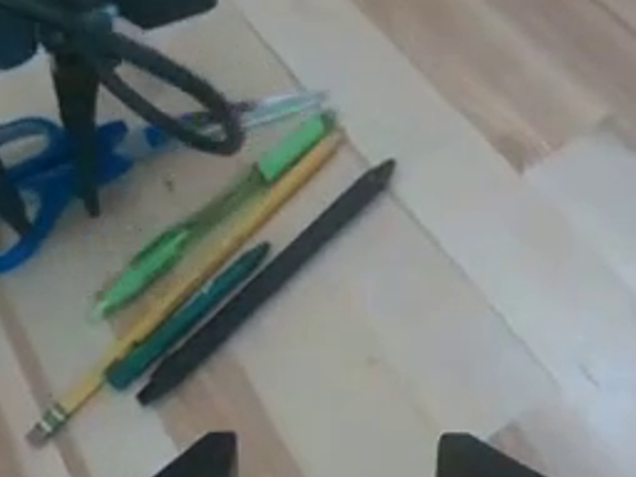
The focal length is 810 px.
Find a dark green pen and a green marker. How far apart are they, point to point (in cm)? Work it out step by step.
Dark green pen: pixel (202, 304), depth ≈ 34.3 cm
Green marker: pixel (165, 249), depth ≈ 35.7 cm
Offset across the image ≈ 3.0 cm
Depth offset = 35.7 − 34.3 = 1.4 cm
Straight-line distance = √(offset across the image² + depth offset²) = √(3.0² + 1.4²) = 3.3 cm
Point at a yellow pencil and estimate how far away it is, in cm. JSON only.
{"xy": [314, 160], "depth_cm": 35.7}
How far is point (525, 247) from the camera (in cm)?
31.8
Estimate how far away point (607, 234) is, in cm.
31.1
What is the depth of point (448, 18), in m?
0.37
